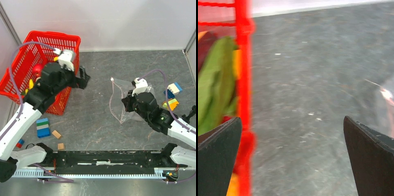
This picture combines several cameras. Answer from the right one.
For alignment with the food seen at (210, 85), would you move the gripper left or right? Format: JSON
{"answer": "left"}

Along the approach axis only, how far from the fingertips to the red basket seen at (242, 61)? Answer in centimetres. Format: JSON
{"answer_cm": 10.6}

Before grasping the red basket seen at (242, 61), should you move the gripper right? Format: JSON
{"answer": false}

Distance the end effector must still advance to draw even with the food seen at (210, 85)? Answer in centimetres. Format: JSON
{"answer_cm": 10.0}

